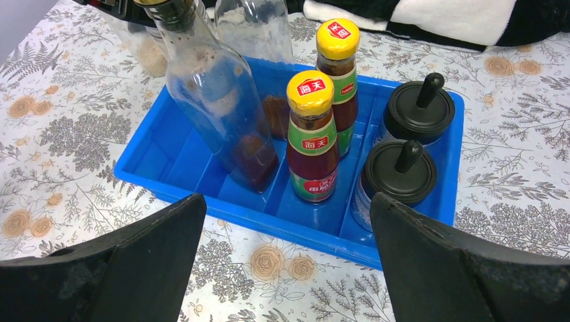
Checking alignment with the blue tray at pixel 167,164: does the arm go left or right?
Left.

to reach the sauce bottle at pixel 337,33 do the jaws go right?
Yes.

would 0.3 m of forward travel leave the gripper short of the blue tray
No.

